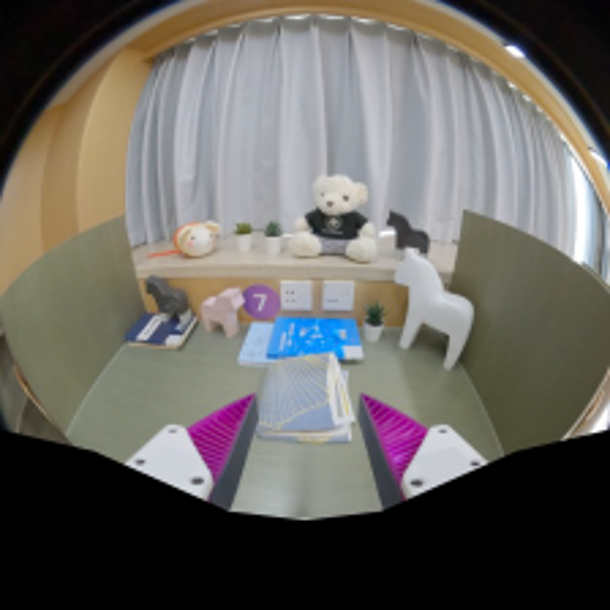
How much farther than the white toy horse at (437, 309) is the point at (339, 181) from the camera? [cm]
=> 9.0
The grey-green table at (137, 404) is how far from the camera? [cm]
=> 42.4
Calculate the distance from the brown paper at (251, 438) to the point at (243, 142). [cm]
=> not visible
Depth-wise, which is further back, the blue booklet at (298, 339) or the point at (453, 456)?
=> blue booklet at (298, 339)
